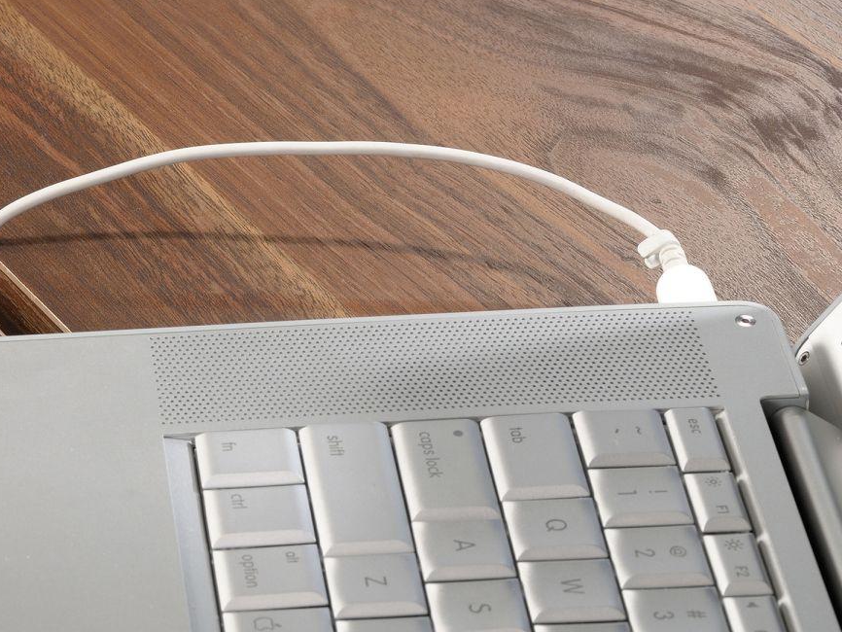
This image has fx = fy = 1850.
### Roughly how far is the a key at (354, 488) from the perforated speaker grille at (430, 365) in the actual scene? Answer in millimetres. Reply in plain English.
Going straight from the a key at (354, 488) to the perforated speaker grille at (430, 365) covers 35mm.

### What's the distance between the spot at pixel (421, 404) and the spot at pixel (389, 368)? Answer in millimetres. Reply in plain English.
The actual distance between the spot at pixel (421, 404) and the spot at pixel (389, 368) is close to 11mm.

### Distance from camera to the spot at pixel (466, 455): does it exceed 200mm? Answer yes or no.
yes

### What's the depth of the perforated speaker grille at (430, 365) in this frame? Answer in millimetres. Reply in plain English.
The depth of the perforated speaker grille at (430, 365) is 379mm.

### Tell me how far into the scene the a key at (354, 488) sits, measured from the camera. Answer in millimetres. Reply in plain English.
From where the picture was taken, the a key at (354, 488) is about 357mm away.

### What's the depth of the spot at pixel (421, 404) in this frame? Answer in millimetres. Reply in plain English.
The distance from the camera to the spot at pixel (421, 404) is 372mm.

